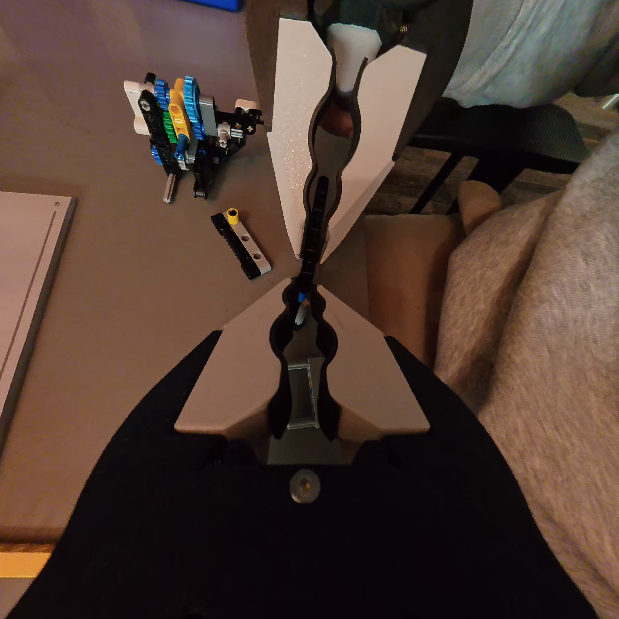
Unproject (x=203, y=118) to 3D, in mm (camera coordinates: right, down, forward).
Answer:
(-66, -118, 161)

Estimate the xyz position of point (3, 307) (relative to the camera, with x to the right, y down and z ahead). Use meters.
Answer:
(-0.167, -0.001, 0.142)

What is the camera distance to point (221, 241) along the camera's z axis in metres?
0.182

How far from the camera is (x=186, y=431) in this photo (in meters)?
0.064

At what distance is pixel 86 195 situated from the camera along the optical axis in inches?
6.98

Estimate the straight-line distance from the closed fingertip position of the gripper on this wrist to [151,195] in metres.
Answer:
0.135

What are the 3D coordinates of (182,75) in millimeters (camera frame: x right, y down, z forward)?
(-115, -213, 236)

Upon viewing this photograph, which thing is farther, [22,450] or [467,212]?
[467,212]

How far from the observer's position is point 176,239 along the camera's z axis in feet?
0.581

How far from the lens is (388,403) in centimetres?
7.0

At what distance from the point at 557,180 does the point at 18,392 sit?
1994 mm

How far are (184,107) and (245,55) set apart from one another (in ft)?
0.583

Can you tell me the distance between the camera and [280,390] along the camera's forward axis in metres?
0.074

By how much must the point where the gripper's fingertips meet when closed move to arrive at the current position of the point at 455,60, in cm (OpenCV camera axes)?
(6.3, -9.2, -4.1)

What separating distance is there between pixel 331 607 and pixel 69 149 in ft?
0.923

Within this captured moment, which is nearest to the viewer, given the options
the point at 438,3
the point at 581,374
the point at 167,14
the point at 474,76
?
the point at 438,3

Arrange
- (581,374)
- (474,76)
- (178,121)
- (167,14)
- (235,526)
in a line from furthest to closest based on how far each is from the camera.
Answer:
(167,14) → (474,76) → (178,121) → (581,374) → (235,526)

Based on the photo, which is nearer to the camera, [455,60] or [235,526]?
[235,526]

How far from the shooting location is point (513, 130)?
0.264 meters

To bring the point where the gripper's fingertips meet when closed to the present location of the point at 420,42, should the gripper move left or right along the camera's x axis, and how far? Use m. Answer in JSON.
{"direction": "right", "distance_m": 0.047}

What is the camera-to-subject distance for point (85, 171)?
184 millimetres

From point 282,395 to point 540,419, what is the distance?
0.131m

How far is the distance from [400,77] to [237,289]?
137mm

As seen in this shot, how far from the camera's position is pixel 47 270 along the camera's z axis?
0.500ft

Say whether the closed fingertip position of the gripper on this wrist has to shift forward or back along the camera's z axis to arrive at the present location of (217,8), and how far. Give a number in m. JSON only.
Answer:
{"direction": "forward", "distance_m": 0.131}

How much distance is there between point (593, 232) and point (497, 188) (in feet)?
0.810
